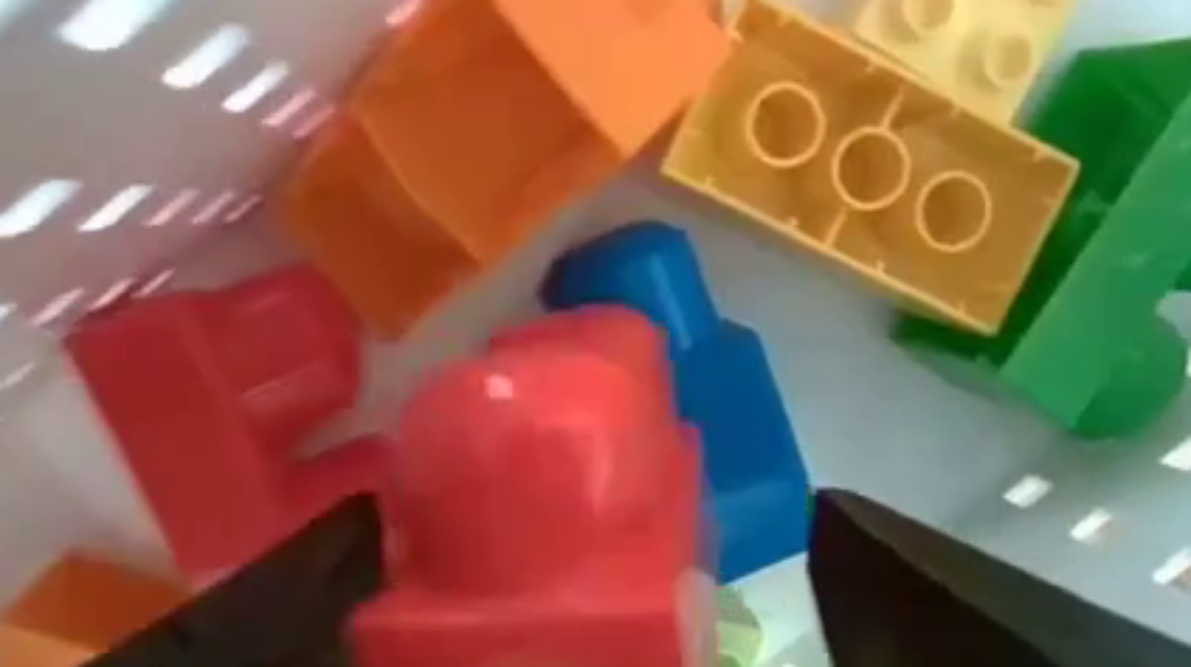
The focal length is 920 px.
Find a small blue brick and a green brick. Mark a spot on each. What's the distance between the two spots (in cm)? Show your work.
Small blue brick: pixel (632, 268), depth: about 14.3 cm
Green brick: pixel (1169, 111), depth: about 14.3 cm
Difference across the image: about 8.8 cm
Depth difference = 14.3 - 14.3 = 0.0 cm
Straight-line distance = sqrt(difference across the image^2 + depth difference^2) = sqrt(8.8^2 + 0.0^2) = 8.8 cm
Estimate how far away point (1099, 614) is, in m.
0.073
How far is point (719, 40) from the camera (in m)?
0.128
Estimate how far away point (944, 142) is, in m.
0.149
